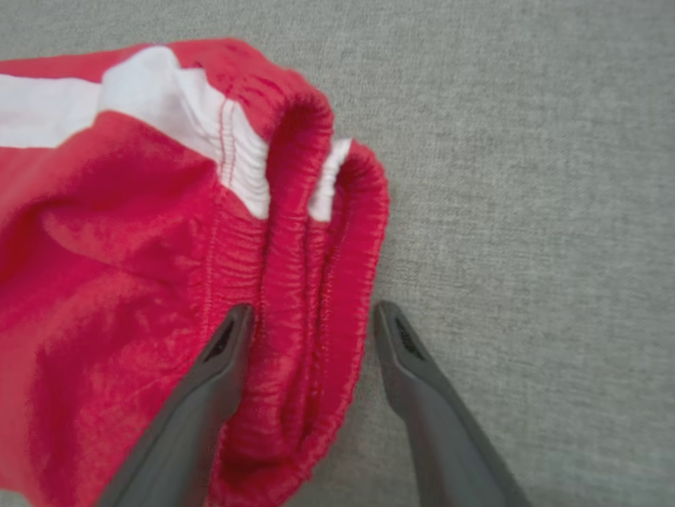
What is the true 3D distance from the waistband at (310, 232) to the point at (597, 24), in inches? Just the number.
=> 4.5
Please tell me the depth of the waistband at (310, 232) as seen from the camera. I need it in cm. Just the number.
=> 9.9
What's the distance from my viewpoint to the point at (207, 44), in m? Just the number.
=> 0.095
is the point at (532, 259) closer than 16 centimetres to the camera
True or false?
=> true
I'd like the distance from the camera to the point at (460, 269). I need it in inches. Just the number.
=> 3.9
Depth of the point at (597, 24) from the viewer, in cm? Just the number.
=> 12.0
